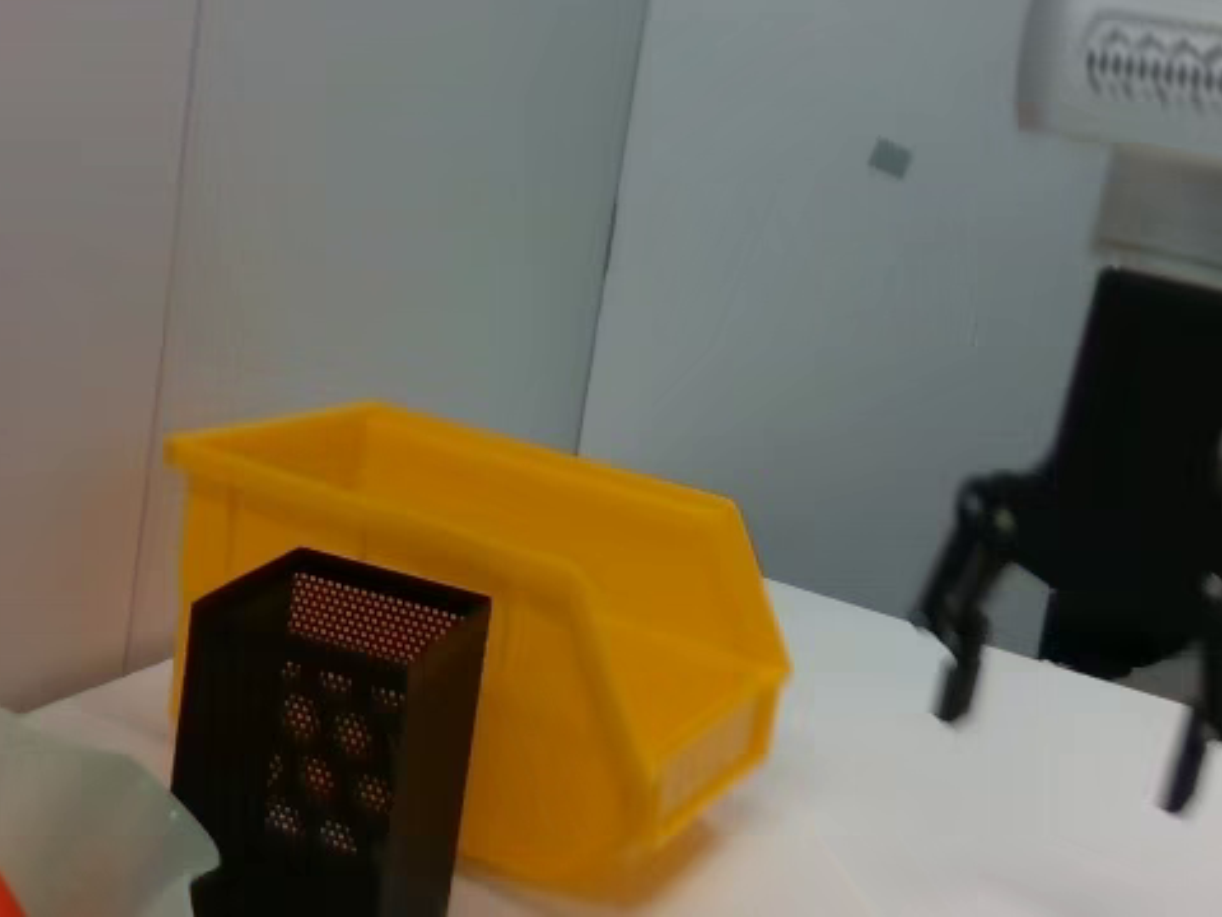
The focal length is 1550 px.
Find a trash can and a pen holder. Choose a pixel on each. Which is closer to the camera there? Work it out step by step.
Trash can: at (515, 640), depth ≈ 52.3 cm
Pen holder: at (324, 739), depth ≈ 44.5 cm
Depths: 44.5 < 52.3
Answer: pen holder
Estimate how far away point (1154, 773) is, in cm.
72.5
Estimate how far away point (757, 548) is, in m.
1.109
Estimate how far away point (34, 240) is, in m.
0.580
